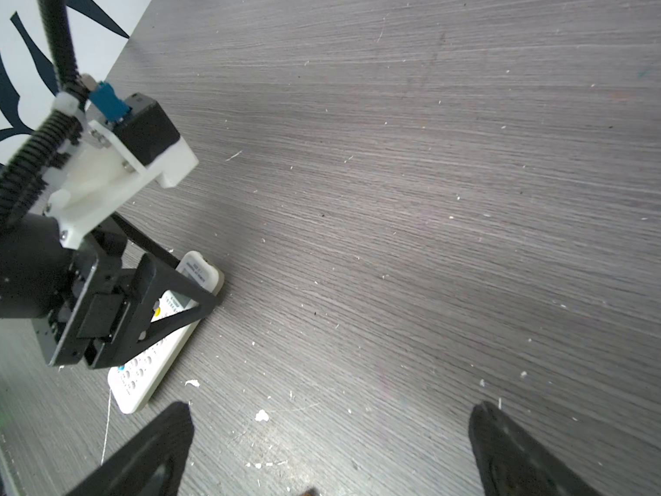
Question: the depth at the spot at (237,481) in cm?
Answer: about 20.4 cm

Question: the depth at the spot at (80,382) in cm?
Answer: about 30.8 cm

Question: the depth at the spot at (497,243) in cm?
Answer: about 18.5 cm

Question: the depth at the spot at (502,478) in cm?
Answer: about 7.9 cm

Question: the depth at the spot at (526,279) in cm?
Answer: about 17.2 cm

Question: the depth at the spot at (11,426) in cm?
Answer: about 33.4 cm

